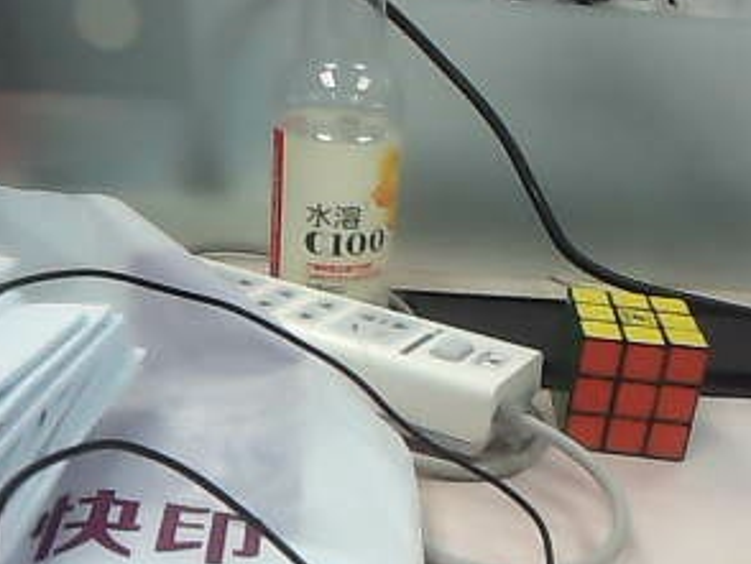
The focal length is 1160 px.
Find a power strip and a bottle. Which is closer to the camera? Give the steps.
Power strip: pixel (448, 381), depth ~ 48.4 cm
Bottle: pixel (333, 205), depth ~ 56.8 cm
Compare the depths: 48.4 < 56.8
Closer to the camera: power strip
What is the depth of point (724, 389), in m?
0.606
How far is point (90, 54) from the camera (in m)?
0.623
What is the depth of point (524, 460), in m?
0.510
